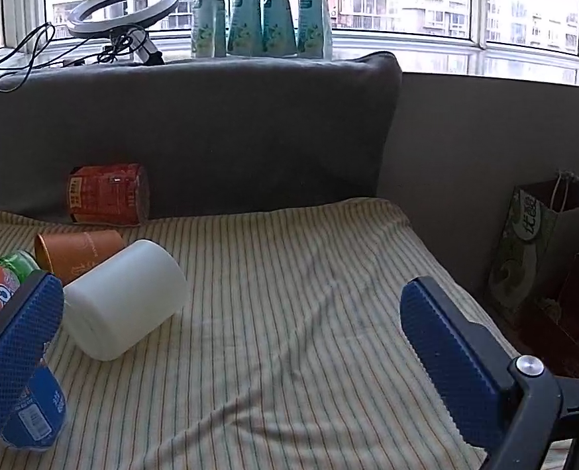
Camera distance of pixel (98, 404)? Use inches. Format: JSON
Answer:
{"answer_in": 11}
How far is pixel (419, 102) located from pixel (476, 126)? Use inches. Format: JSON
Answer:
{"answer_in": 5}
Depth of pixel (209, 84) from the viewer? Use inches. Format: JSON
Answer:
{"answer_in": 20}
